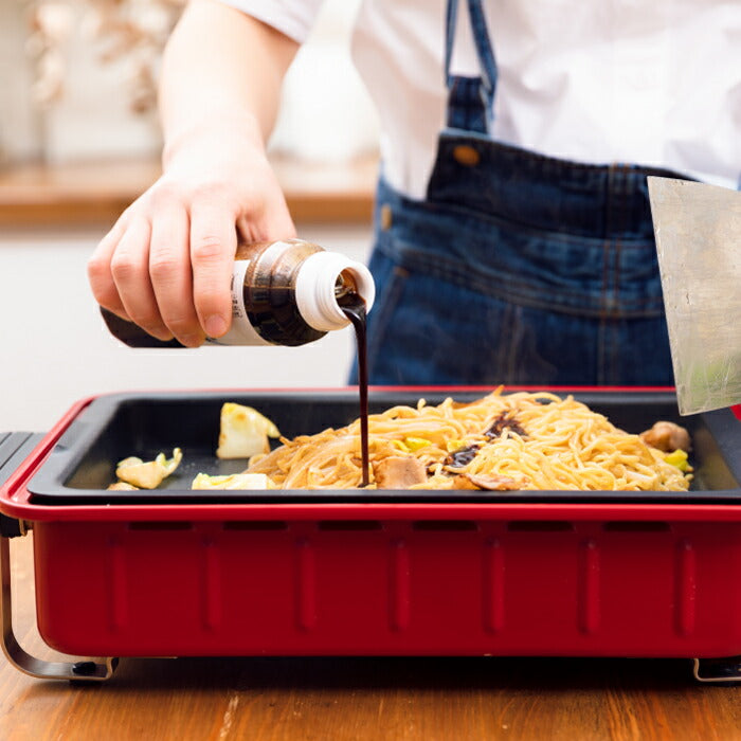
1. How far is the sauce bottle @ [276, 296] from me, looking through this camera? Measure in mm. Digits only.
934
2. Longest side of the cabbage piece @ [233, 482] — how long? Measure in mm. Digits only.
45
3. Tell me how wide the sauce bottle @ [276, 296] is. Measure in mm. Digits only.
57
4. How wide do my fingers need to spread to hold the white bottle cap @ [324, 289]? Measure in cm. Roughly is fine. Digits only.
4
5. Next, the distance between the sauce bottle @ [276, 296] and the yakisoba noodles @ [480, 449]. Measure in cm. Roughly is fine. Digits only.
16
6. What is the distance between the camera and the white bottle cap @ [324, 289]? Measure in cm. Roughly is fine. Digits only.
92
